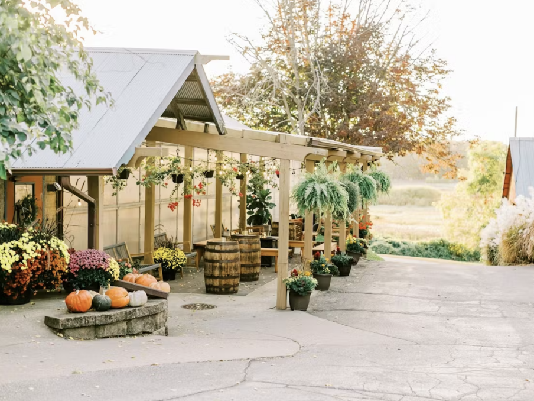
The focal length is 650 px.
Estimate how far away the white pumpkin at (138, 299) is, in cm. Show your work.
Opposite edges: (129, 298), (147, 298)
True span ≈ 22.5 cm
Apparent span = 147 − 129 = 18 px
Depth = focal length × true span ÷ apparent span = 650 × 22.5 ÷ 18 = 812.5 cm
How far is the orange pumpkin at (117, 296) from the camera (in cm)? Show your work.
Opposite edges: (105, 294), (128, 294)
True span ≈ 27.4 cm
Apparent span = 128 − 105 = 23 px
Depth = focal length × true span ÷ apparent span = 650 × 27.4 ÷ 23 = 774.3 cm
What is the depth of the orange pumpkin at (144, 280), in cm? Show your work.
Opposite edges: (136, 277), (156, 282)
True span ≈ 27.9 cm
Apparent span = √((156 − 136)² + (282 − 277)²) = 21 px
Depth = focal length × true span ÷ apparent span = 650 × 27.9 ÷ 21 = 863.6 cm
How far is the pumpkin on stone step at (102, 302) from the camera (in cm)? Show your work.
Opposite edges: (92, 302), (111, 302)
True span ≈ 22.7 cm
Apparent span = 111 − 92 = 19 px
Depth = focal length × true span ÷ apparent span = 650 × 22.7 ÷ 19 = 776.6 cm
